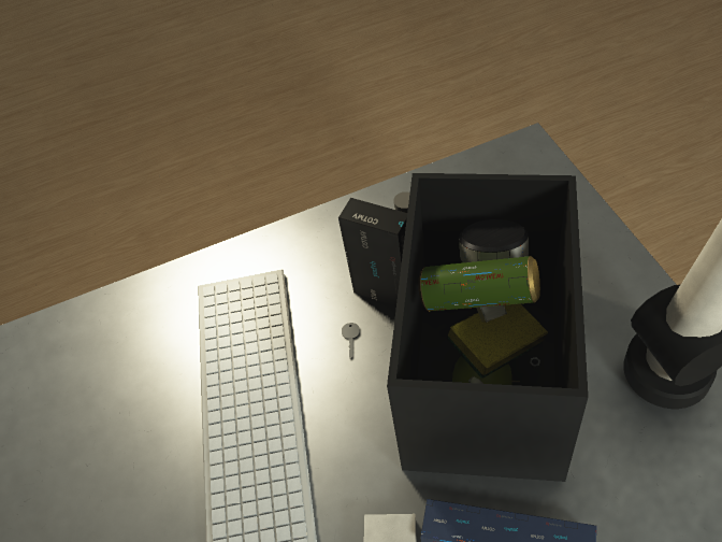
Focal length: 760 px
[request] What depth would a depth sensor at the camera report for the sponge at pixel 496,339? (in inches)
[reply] I'd estimate 36.3 inches.
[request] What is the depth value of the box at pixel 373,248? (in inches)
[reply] Around 39.5 inches.
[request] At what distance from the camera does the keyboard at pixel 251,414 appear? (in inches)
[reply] I'd estimate 39.3 inches.
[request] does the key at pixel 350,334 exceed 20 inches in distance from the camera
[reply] yep
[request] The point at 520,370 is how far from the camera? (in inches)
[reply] 39.6 inches from the camera.
